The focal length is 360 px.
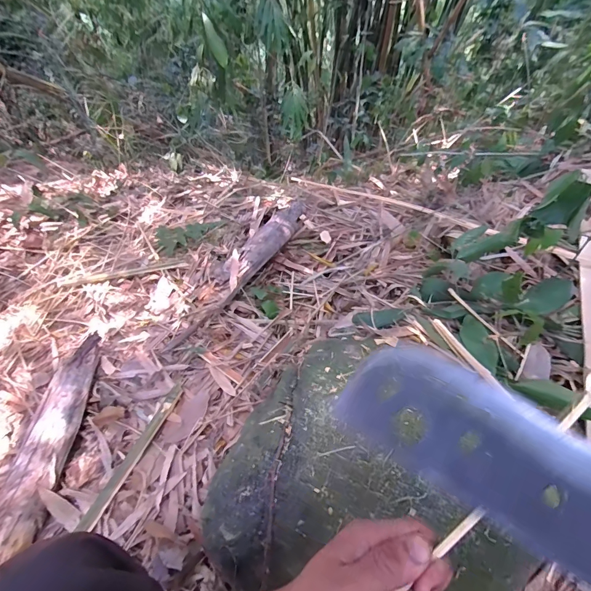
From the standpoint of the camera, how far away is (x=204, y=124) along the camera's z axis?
1.76m

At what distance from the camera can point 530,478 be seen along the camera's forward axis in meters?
0.20

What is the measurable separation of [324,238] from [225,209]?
0.39 metres

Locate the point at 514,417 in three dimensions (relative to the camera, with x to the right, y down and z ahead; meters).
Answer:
(0.131, 0.073, 0.214)

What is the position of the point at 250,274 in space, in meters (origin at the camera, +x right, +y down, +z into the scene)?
(-0.142, -0.066, 1.138)

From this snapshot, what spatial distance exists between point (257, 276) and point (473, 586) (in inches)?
35.64

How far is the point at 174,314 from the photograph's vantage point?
108.5 cm

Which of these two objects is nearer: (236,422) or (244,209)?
(236,422)

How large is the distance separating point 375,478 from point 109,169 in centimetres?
207.2

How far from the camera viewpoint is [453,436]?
204mm

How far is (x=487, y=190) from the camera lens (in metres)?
1.11

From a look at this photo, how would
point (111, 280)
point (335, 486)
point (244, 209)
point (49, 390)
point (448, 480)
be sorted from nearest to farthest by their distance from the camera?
point (448, 480), point (335, 486), point (49, 390), point (111, 280), point (244, 209)

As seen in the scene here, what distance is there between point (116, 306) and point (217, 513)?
0.83m

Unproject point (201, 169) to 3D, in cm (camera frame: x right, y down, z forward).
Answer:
(-50.6, -67.5, 191.8)

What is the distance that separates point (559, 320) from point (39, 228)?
1.67 m

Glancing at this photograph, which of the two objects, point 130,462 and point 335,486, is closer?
point 335,486

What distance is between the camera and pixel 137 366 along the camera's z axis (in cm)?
99.2

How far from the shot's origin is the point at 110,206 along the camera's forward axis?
4.718 ft

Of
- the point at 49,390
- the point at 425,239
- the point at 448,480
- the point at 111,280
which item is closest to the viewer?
the point at 448,480

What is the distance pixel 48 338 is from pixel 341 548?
1.14 meters

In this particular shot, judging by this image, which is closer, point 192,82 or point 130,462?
point 130,462

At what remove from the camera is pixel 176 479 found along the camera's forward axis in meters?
0.77

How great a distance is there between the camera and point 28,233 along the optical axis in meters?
1.31
